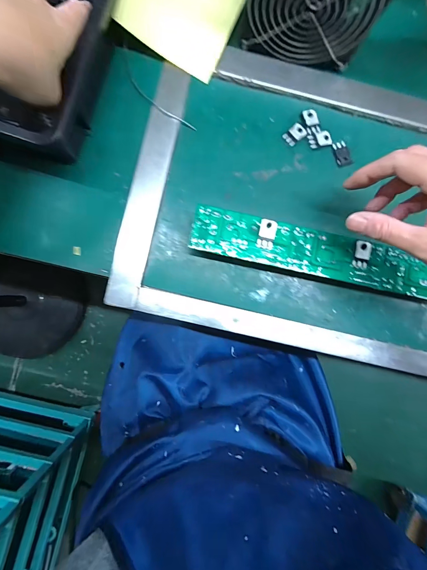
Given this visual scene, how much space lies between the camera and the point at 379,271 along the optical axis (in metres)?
0.271

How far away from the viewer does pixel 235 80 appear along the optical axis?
0.960ft

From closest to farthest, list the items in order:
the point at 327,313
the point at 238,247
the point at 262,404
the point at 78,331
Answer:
the point at 238,247, the point at 327,313, the point at 262,404, the point at 78,331

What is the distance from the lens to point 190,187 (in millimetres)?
289

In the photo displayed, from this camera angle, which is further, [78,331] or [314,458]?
[78,331]

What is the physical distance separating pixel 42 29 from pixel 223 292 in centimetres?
24.2

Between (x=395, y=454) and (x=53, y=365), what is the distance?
1.394 meters

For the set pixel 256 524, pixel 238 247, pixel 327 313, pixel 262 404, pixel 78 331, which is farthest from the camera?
pixel 78 331

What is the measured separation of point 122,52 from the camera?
28.3cm

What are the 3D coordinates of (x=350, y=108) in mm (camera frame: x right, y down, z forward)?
(149, -193, 296)

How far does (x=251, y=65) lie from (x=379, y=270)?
25.7 cm

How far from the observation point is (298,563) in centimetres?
15.8

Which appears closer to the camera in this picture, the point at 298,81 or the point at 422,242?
the point at 422,242

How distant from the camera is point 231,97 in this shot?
29.3 centimetres

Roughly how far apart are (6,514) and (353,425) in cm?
126.6

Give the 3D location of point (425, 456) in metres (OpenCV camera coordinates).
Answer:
(0.825, 0.664, 1.086)

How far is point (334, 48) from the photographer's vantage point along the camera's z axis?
0.269m

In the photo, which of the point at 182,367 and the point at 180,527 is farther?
the point at 182,367

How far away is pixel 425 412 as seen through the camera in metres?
1.095

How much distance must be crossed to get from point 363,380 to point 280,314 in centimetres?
116.3

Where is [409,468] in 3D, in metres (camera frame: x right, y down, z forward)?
(0.776, 0.724, 1.107)

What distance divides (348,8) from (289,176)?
0.140m

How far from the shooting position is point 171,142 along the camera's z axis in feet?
0.932
